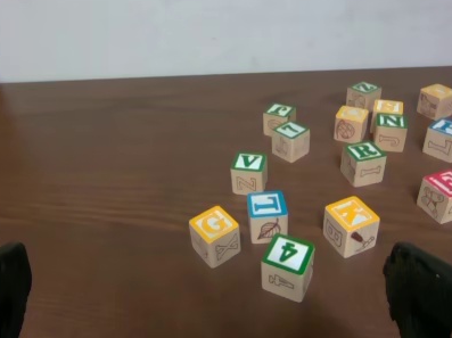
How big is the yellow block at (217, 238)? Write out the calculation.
Actual size ≈ 4.3 cm
Opposite edges: (200, 212), (230, 258)
Size in the image = √((230 − 200)² + (258 − 212)²) = 55 px
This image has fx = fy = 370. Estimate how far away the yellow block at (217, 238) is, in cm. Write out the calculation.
Distance from the camera = focal length × actual size / size in the image = 370 × 4.3 / 55 = 28.9 cm
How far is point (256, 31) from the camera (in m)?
0.578
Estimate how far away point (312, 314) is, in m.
0.249
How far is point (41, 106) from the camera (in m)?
0.591
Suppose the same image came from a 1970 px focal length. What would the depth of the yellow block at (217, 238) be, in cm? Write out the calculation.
Distance from the camera = focal length × actual size / size in the image = 1970 × 4.3 / 55 = 154.0 cm
